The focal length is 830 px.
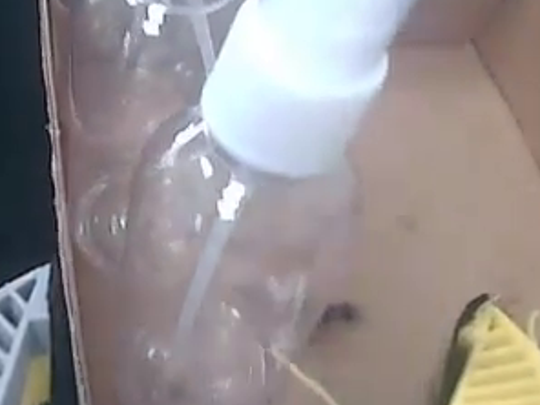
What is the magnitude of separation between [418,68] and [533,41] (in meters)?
0.038

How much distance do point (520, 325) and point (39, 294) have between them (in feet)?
0.538

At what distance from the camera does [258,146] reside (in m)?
0.118

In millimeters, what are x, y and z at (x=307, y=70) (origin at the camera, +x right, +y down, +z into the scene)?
(5, -17, 106)

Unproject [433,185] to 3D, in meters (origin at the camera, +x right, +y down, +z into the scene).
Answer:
(0.050, -0.006, 0.266)

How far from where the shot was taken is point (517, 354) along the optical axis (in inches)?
4.72

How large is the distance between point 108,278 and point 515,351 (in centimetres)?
12.4

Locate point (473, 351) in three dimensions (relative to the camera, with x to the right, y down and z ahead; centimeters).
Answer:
(2.8, 2.0, 12.2)

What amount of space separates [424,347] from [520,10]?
0.376ft

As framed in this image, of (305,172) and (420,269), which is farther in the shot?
(420,269)

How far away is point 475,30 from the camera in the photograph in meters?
0.295

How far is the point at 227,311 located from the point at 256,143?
0.048 meters

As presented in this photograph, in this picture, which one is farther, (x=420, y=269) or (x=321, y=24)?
(x=420, y=269)

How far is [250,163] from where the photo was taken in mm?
121

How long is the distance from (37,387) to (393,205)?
0.540 feet

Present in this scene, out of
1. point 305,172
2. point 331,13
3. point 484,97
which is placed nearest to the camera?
point 331,13

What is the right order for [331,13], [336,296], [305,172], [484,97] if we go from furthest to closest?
1. [484,97]
2. [336,296]
3. [305,172]
4. [331,13]

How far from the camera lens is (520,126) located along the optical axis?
0.284m

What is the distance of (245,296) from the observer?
0.151 metres

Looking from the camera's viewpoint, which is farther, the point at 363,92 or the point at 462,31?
the point at 462,31

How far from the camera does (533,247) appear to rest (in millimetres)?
260

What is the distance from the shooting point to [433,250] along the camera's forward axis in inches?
9.94

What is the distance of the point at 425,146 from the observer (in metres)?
0.274
